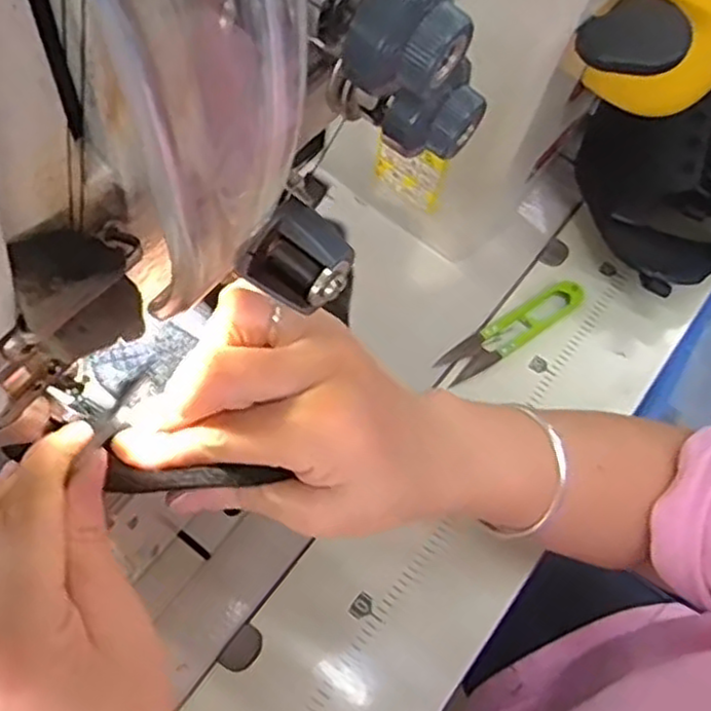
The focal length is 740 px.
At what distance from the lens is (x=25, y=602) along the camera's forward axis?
19.3 cm

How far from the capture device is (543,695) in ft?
1.80

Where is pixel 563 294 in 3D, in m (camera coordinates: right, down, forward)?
(0.148, -0.043, 0.523)

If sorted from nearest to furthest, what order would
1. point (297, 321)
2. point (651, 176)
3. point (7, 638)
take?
point (7, 638)
point (297, 321)
point (651, 176)

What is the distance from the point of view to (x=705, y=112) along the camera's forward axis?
49.1 centimetres

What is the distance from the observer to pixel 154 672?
22.0 centimetres

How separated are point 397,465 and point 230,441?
58 millimetres

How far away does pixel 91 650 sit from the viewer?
20.6cm

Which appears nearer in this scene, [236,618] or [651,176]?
[236,618]

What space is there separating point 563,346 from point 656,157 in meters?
0.14

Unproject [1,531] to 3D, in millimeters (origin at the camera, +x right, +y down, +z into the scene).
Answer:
(-97, 48, 201)

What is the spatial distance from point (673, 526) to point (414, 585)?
15.1 centimetres

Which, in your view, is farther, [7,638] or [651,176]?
[651,176]

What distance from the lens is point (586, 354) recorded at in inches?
19.85

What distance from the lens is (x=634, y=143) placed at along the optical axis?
490 millimetres

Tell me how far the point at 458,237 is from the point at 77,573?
360 mm

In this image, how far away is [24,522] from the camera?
205 millimetres

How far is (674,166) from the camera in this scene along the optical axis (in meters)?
0.48

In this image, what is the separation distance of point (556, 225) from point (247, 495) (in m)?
0.39

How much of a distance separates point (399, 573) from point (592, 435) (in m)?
0.14

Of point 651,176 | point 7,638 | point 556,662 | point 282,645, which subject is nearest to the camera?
point 7,638

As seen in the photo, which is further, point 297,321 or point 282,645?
point 282,645

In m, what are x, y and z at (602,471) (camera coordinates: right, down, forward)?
(0.116, 0.054, 0.348)
